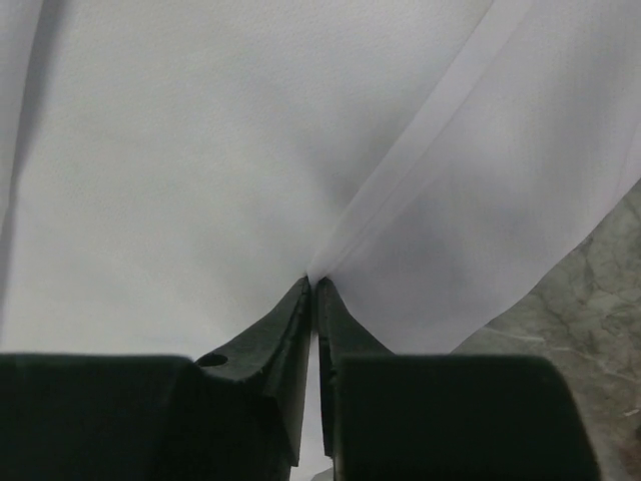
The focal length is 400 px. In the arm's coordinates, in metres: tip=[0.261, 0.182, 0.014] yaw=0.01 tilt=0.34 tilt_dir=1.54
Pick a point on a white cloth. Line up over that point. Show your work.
White cloth: at (205, 137)
Going straight down, the gripper lands at: (314, 286)
Gap right in the picture ≈ -0.032 m
Gap up in the picture ≈ 0.057 m
Picture right, in the arm's axes = (cos(yaw), sin(yaw)) = (cos(0.01), sin(0.01)) = (1.000, 0.010)
Picture up, in the arm's axes = (-sin(yaw), cos(yaw)) = (-0.010, 1.000)
Move = gap right × picture right + gap up × picture up = -0.032 × (1.000, 0.010) + 0.057 × (-0.010, 1.000) = (-0.033, 0.057) m
Target = tip + move = (0.261, 0.182) + (-0.033, 0.057) = (0.228, 0.239) m
Length of the move = √((-0.033)² + 0.057²) = 0.066 m
Lined up already (within 0.02 m)? 0.066 ≥ 0.02, so no
